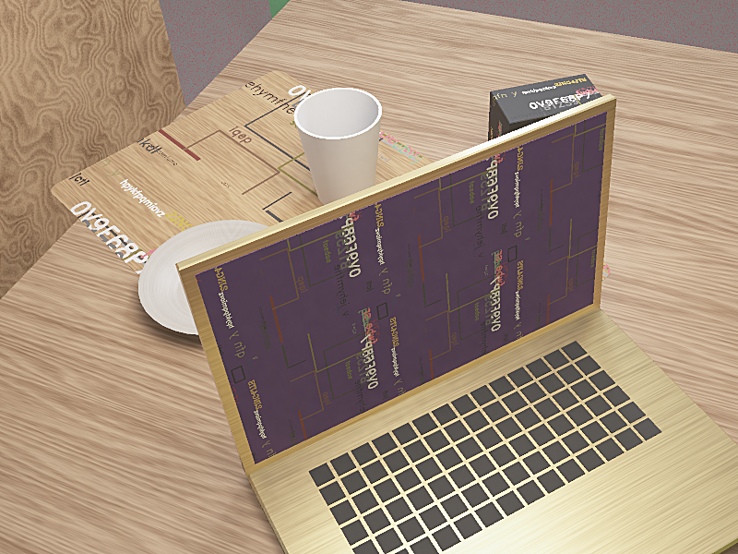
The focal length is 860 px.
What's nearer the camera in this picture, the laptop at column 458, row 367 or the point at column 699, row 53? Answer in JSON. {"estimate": "laptop at column 458, row 367"}
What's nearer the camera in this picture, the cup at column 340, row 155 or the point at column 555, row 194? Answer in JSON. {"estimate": "point at column 555, row 194"}
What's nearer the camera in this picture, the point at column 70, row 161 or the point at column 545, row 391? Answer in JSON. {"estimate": "point at column 545, row 391"}
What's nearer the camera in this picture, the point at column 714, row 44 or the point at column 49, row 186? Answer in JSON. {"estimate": "point at column 49, row 186"}
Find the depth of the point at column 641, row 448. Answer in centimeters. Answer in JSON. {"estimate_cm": 68.3}
